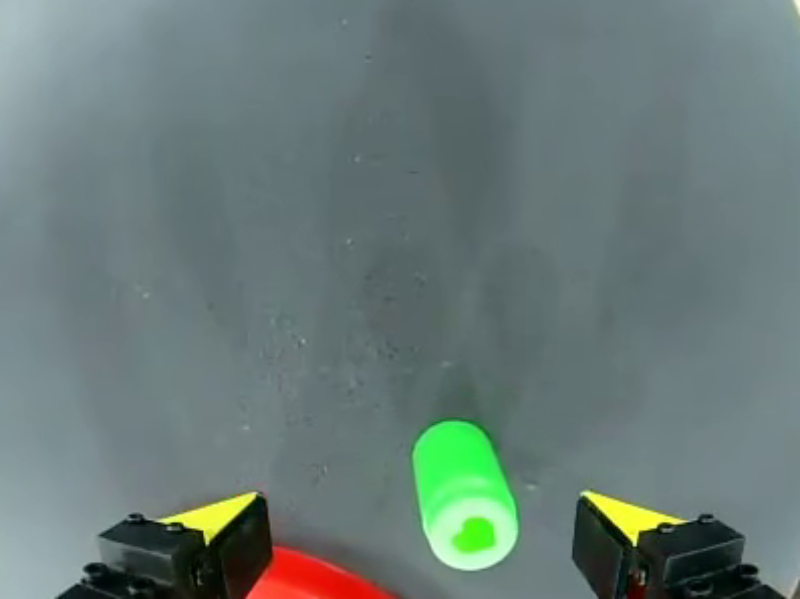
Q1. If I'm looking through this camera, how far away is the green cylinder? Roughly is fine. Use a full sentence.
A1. The camera's distance to the green cylinder comes out to 10 cm.

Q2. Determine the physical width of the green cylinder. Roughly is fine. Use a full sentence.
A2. From the image, the width of the green cylinder is estimated at 2 cm.

